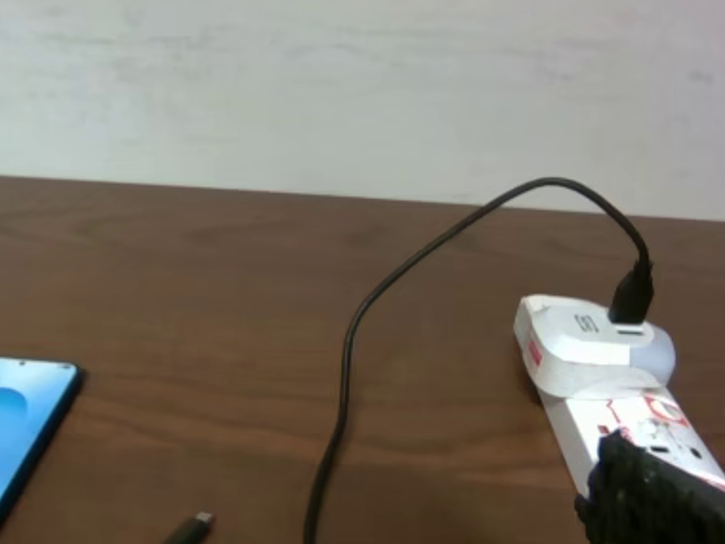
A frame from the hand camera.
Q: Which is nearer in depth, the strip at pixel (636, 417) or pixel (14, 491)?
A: pixel (14, 491)
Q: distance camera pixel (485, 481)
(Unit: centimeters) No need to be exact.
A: 32 centimeters
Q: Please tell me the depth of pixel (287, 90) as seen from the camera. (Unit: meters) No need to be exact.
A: 0.57 meters
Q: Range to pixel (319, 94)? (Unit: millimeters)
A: 575 millimeters
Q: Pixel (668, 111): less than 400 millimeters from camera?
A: nope
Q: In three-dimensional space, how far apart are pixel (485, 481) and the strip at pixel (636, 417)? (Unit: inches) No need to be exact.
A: 3 inches
